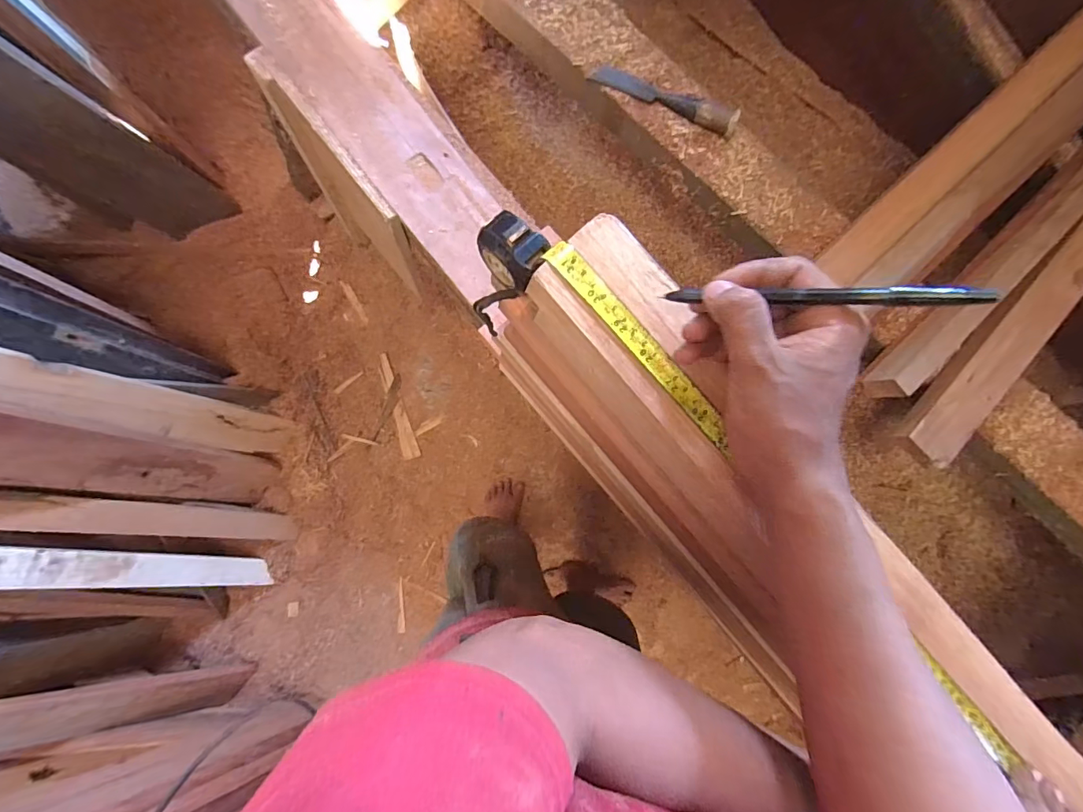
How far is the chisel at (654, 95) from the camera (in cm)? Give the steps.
Edge pixels: (587, 71), (735, 126)
Actual span ≈ 24.7 cm
Span in the image = sqrt((735 - 587)^2 + (126 - 71)^2) = 158 px
Focal length ≈ 480 px
Distance from the camera = focal length * actual span / span in the image = 480 * 24.7 / 158 = 75.0 cm
